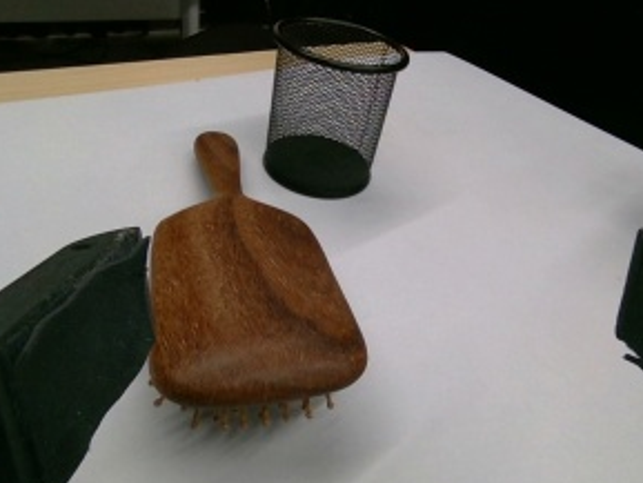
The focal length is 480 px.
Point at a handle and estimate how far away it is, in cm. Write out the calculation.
Pixel: (214, 145)
Edges: (202, 164), (240, 162)
Apparent span = √((240 − 202)² + (164 − 162)²) = 38 px
Actual span ≈ 2.4 cm
Depth = focal length × actual span ÷ apparent span = 480 × 2.4 ÷ 38 = 30.3 cm
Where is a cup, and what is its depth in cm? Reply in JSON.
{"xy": [339, 63], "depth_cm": 28.3}
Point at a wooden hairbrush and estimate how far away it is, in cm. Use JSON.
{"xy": [261, 348], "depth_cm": 17.3}
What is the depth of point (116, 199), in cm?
29.8
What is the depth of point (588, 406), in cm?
25.3
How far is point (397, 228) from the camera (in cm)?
33.8
